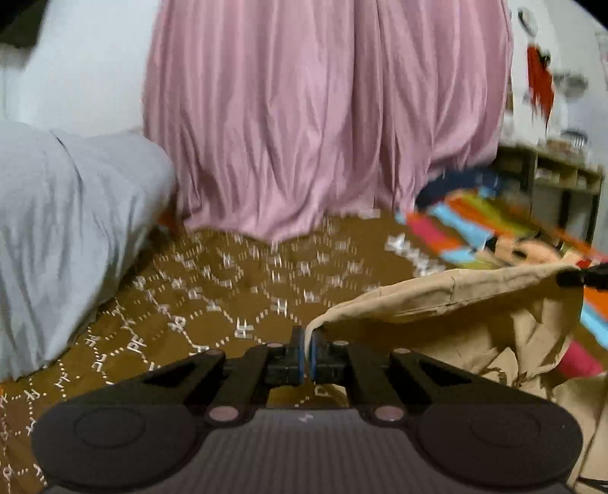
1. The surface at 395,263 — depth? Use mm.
590
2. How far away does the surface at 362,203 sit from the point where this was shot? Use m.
1.085
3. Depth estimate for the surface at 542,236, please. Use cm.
59.9
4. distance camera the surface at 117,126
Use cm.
87.3
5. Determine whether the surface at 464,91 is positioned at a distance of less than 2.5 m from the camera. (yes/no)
yes
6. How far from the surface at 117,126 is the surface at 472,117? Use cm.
166.7
